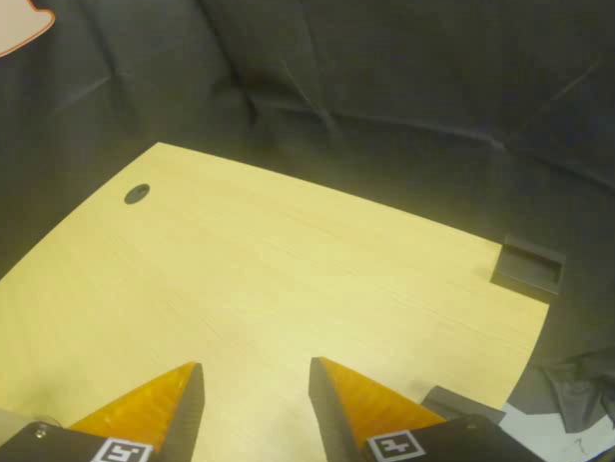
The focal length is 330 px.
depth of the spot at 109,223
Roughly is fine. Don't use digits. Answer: Five hundred ten millimetres.
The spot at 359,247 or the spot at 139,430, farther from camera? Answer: The spot at 359,247.
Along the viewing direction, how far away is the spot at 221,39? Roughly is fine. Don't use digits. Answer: Six hundred thirty millimetres.
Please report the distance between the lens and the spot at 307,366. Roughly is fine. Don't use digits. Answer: Two hundred seventy-four millimetres.
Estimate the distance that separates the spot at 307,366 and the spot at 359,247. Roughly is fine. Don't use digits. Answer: One hundred fifty-six millimetres.
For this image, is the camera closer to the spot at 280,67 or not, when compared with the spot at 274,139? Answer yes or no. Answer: Yes.
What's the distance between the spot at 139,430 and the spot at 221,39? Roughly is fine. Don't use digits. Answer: Eight hundred thirteen millimetres.
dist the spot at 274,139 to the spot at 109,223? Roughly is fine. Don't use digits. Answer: Four hundred seventy-five millimetres.
